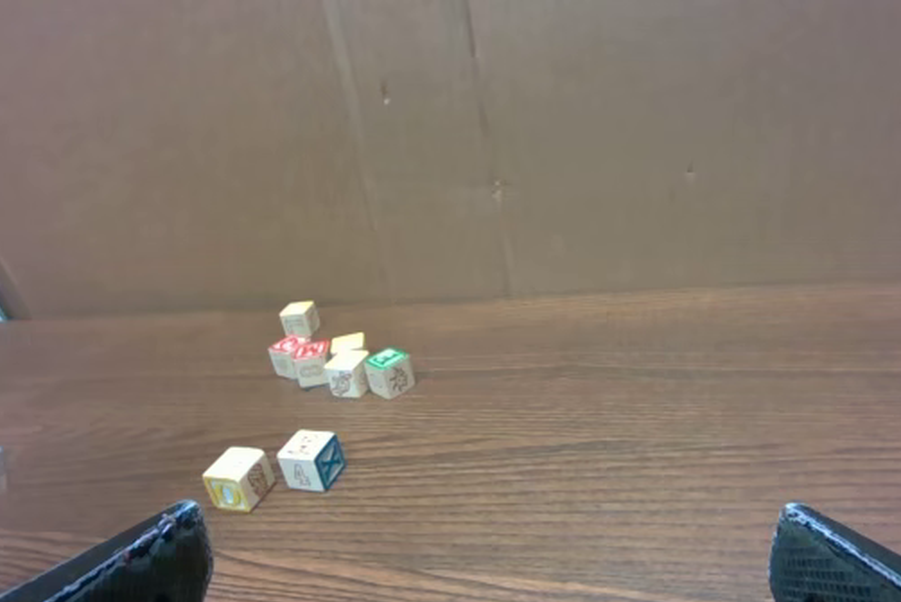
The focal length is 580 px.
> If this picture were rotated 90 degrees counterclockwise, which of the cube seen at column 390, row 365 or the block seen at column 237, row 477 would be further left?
the cube
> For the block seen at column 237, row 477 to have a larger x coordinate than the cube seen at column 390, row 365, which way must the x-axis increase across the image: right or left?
left
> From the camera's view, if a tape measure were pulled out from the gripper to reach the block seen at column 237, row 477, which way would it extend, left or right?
left
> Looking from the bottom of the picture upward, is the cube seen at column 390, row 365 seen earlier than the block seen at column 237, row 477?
no
